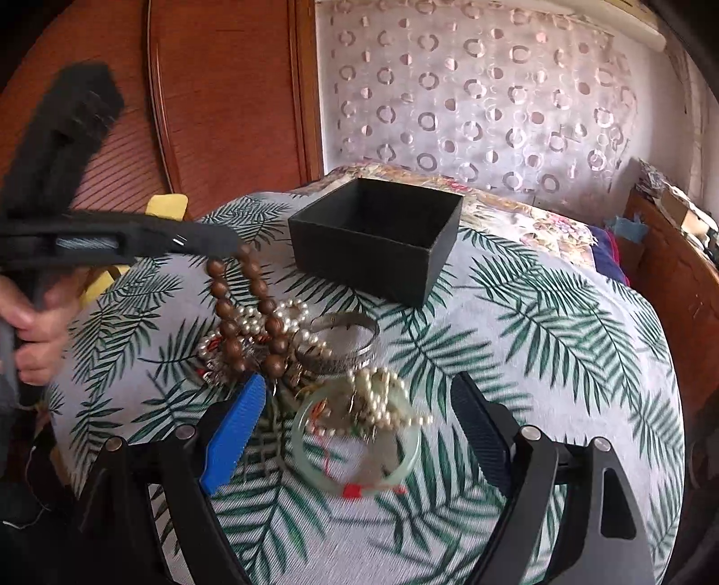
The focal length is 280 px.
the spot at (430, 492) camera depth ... 12.1 cm
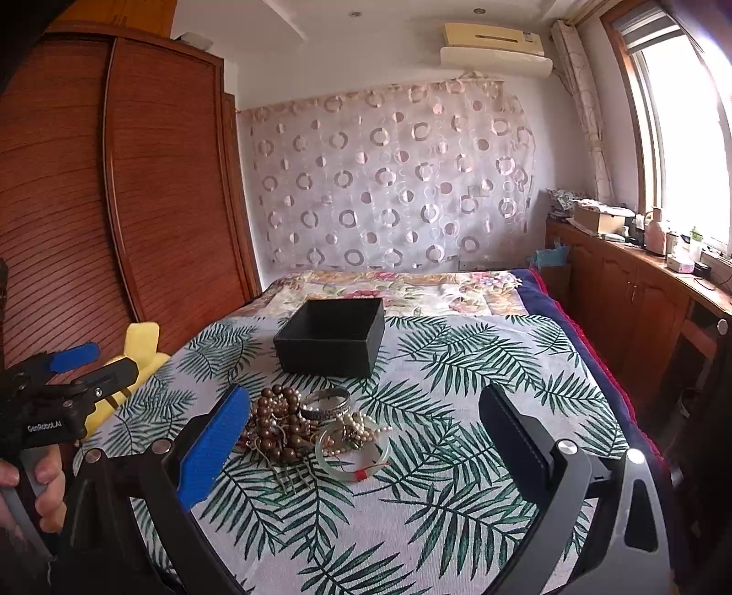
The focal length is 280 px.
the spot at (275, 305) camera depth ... 125.6 cm
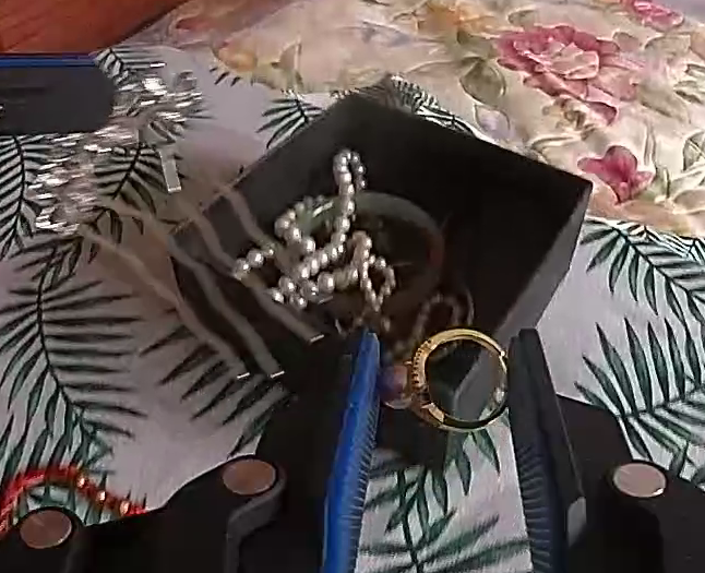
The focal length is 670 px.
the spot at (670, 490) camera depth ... 7.6 cm
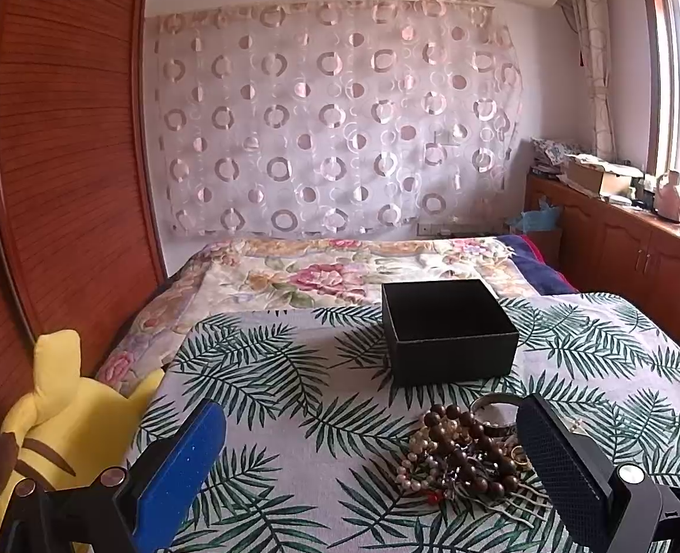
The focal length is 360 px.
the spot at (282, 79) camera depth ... 189.5 cm
